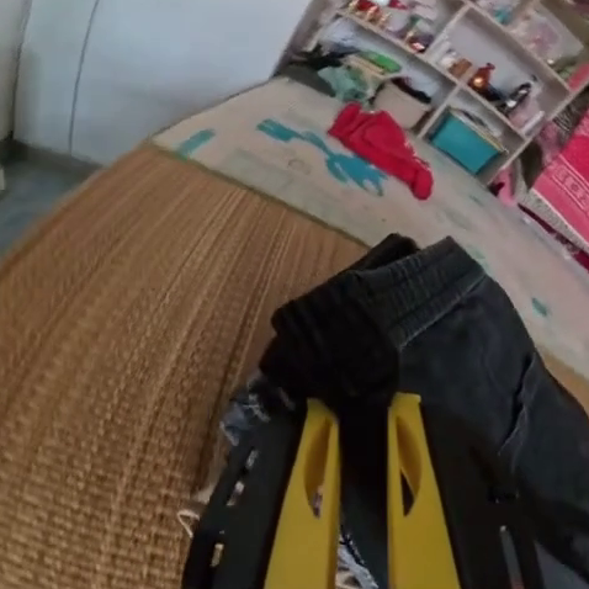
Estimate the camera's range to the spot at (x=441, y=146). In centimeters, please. About 230.3 cm.
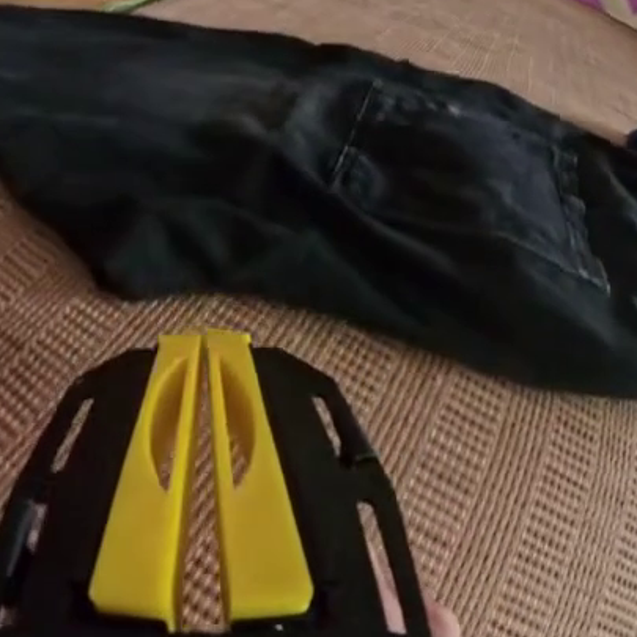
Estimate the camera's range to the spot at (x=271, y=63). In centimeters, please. About 51.0 cm.
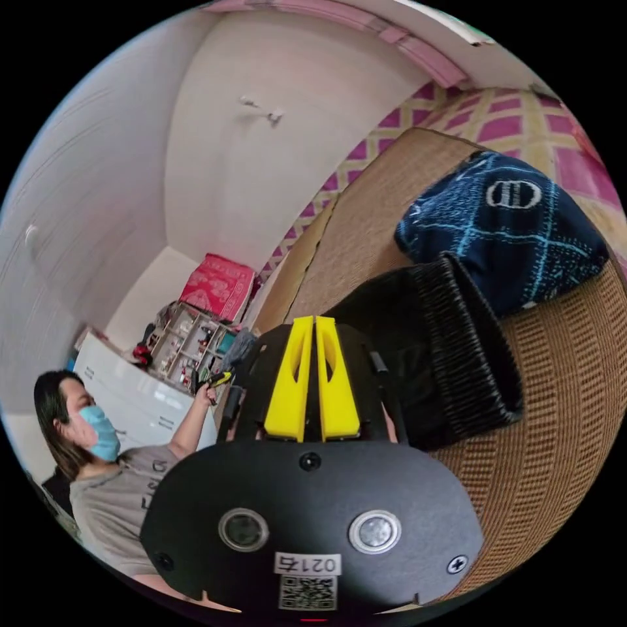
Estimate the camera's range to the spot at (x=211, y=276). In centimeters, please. About 339.9 cm.
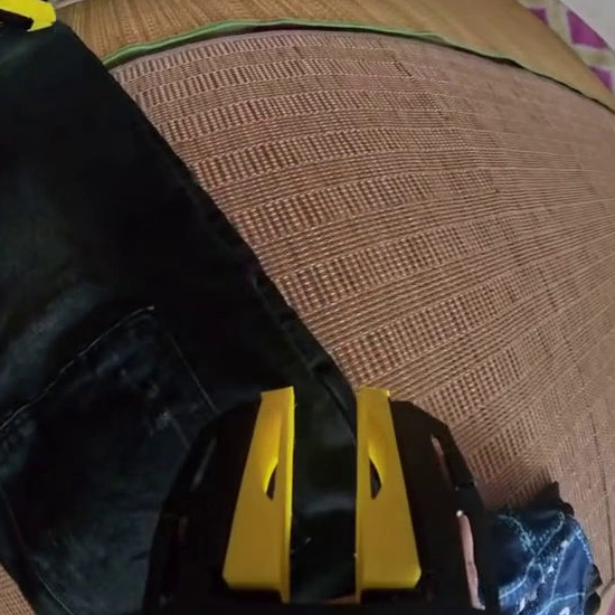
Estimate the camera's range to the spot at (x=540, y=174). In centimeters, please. About 51.0 cm.
